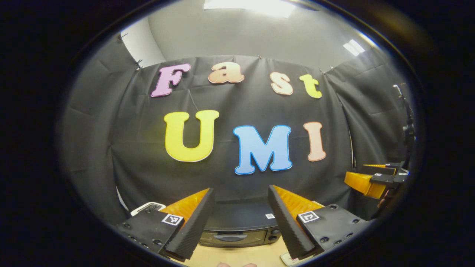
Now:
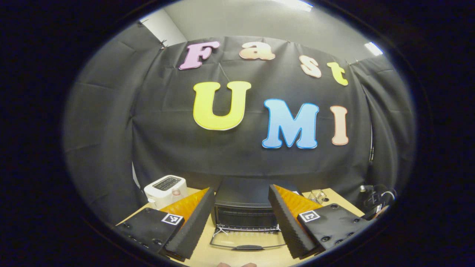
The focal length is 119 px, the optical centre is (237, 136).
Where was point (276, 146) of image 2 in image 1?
[249, 172]
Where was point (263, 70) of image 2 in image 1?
[232, 94]
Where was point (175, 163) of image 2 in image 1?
[154, 191]
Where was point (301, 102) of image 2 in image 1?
[272, 125]
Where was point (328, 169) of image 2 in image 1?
[308, 185]
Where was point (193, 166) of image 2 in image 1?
[172, 195]
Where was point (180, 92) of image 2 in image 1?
[152, 122]
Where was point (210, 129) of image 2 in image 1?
[182, 161]
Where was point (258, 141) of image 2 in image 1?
[230, 168]
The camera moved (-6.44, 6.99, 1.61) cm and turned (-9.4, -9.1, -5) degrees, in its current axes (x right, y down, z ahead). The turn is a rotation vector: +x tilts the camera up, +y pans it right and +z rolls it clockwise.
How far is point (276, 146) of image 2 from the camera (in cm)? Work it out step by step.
Match in image 1: (249, 172)
Lens distortion: too large to triangulate
Depth by eye ≈ 65.2 cm
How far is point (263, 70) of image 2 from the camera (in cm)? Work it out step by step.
Match in image 1: (232, 94)
Lens distortion: too large to triangulate
Depth by eye ≈ 66.8 cm
